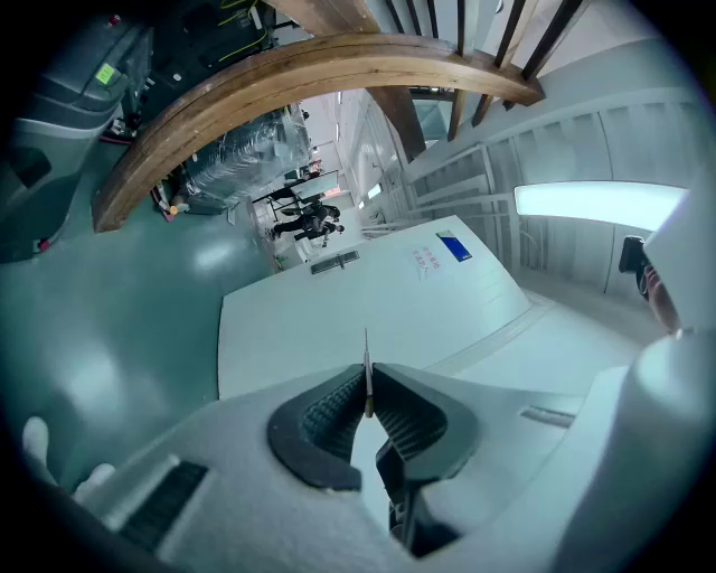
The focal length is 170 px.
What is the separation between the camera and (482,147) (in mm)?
1155

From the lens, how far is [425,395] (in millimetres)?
64

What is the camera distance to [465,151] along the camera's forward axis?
138.4cm

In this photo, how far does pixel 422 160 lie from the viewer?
1.960 metres

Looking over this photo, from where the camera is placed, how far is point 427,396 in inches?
2.46
